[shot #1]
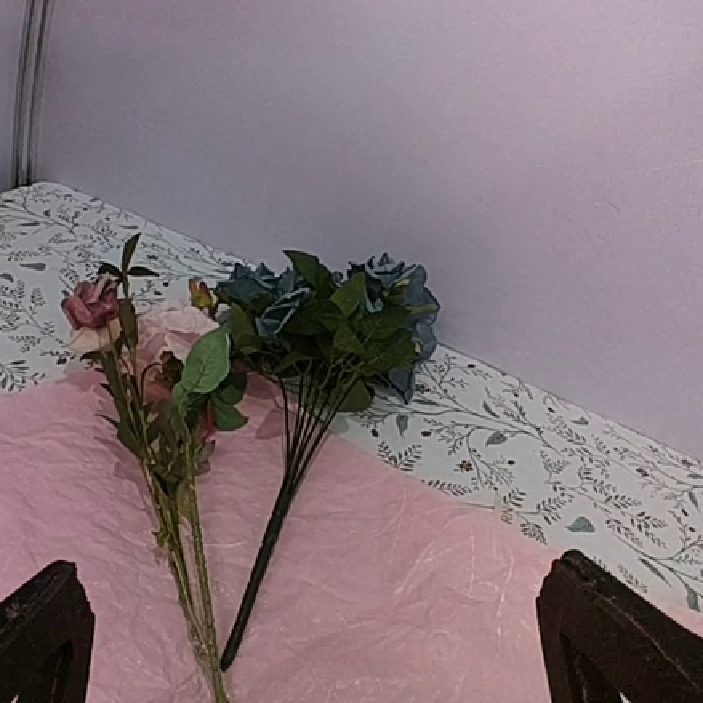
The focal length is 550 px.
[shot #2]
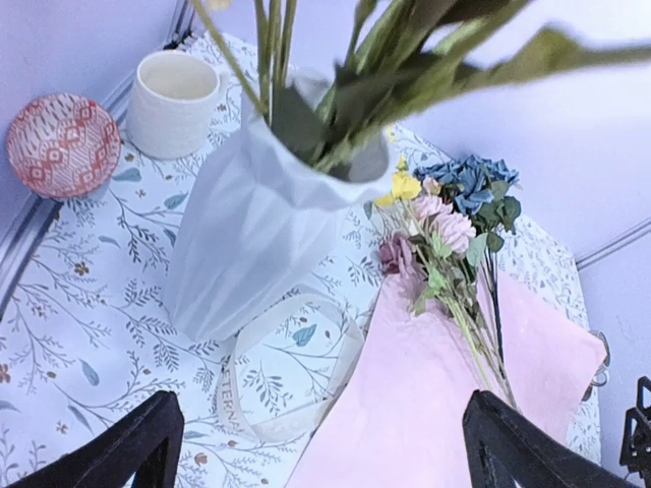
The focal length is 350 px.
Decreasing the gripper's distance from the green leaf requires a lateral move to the right.
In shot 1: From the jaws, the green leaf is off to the left as seen in the photo.
